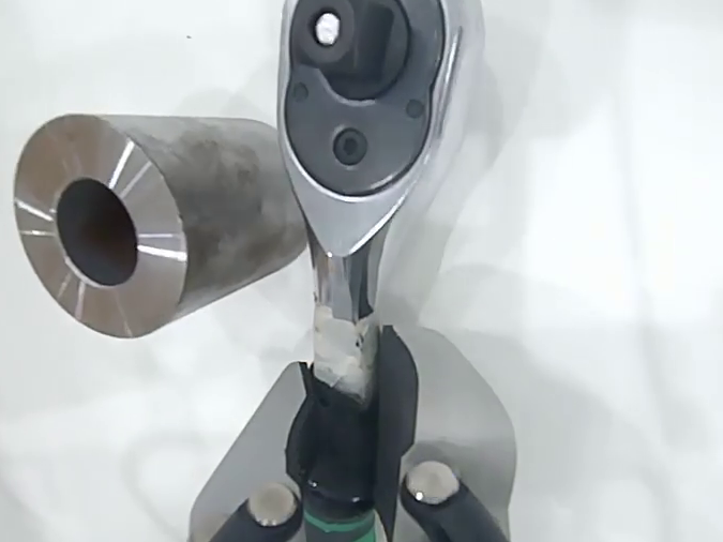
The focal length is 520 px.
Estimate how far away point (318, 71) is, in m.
0.081
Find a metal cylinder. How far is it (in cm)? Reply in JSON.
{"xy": [142, 219], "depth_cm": 8.5}
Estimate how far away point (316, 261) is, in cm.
9.9
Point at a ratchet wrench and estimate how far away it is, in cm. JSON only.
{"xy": [380, 46], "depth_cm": 7.5}
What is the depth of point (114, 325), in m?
0.096
